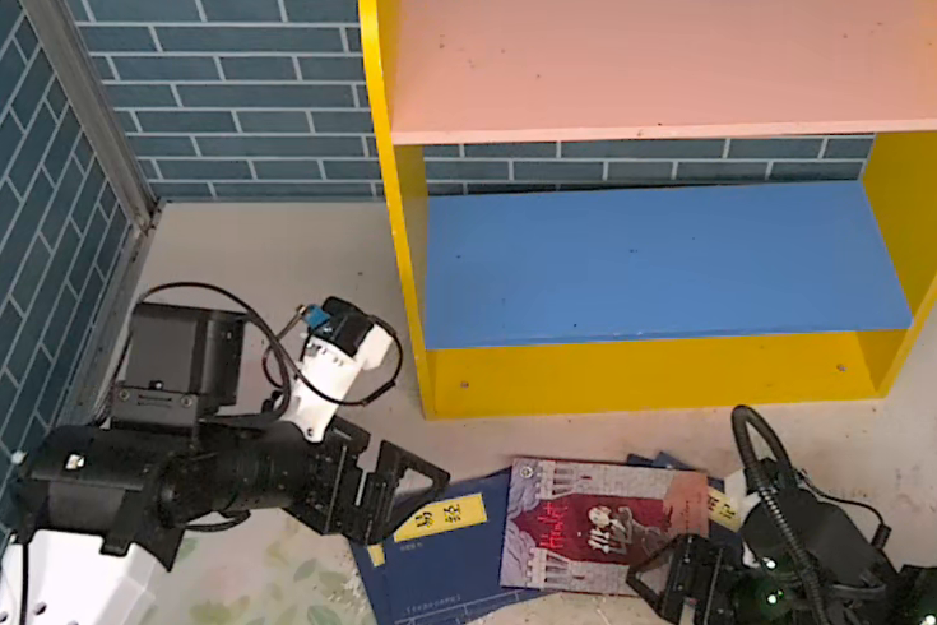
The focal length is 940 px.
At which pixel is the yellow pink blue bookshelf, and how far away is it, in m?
(538, 297), 0.939 m
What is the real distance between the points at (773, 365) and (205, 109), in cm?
76.0
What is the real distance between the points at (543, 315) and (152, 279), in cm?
56.4
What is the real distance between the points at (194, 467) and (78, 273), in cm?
73.5
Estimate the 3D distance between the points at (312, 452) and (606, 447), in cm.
44.7
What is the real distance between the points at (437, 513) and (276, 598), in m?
0.173
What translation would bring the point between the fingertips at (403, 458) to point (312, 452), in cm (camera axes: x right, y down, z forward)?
-4.6, -2.1, -9.1
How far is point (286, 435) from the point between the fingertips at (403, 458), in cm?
12.0
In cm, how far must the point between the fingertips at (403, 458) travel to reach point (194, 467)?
21.8
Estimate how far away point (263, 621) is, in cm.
89.2
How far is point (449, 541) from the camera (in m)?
0.923
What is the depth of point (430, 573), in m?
0.907
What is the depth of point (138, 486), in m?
0.475
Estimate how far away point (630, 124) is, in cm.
72.9
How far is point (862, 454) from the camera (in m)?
1.010
